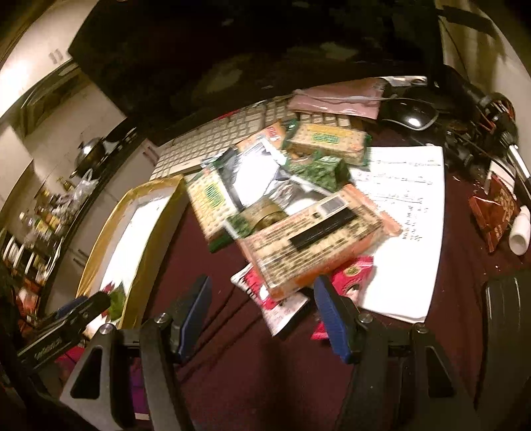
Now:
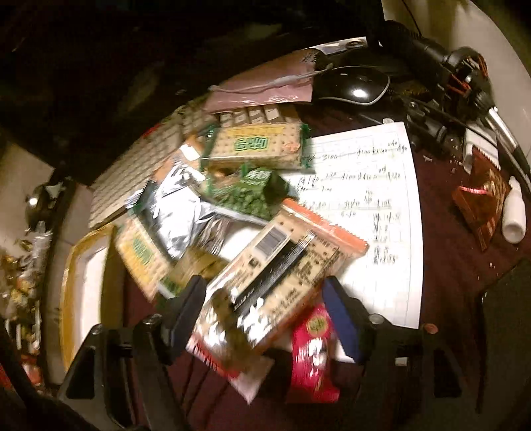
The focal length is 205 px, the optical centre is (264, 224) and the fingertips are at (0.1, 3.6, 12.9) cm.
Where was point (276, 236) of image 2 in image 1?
[337, 202]
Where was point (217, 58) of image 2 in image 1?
[299, 66]
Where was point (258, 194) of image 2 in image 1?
[329, 171]
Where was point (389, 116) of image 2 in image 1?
[432, 141]
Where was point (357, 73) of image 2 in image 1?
[413, 105]
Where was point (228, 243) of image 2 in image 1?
[291, 205]
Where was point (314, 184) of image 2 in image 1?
[367, 178]
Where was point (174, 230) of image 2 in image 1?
[249, 185]
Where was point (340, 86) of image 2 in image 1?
[399, 113]
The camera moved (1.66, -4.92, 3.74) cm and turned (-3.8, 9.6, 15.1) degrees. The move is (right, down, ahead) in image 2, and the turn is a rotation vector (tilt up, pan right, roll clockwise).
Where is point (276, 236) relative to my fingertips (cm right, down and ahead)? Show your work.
In image 1: (337, 202)
Lens distortion: small
With the camera's turn undone = (337, 202) rotated by (3.8, -9.6, -15.1) degrees = (292, 176)
Parallax in y = 176 - 236 = -60 px
Pixels from centre = 176 - 224 = -48 px
Depth = (focal length * move down - pixels from centre * move ahead) / parallax = (205 * (-4.92) - (-48) * 3.74) / (-60) = (-1008.6 - (-179.52)) / (-60) = -829.08 / (-60) = 13.8 cm
Right of the camera = (x - centre x) * depth / focal length = (276 - 264) * 13.8 / 205 = 0.8 cm
Down from the camera = (y - centre y) * depth / focal length = (236 - 224) * 13.8 / 205 = 0.8 cm
From the fingertips = (right, down, depth) - fingertips = (0.8, 0.8, 13.8) - (0.1, 3.6, 12.9) = (0.7, -2.8, 0.9) cm
If I closed now, would that point be between the fingertips? no
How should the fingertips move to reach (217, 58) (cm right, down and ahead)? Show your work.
In image 1: (299, 66)
Lens distortion: too large to triangulate
Depth by eye: about 19.6 cm
Right of the camera: about -6.1 cm
Down from the camera: about -21.6 cm
From the fingertips = (right, down, depth) - fingertips = (-6.1, -21.6, 19.6) - (0.1, 3.6, 12.9) = (-6.2, -25.2, 6.7) cm
If I closed now, would that point be between the fingertips? no
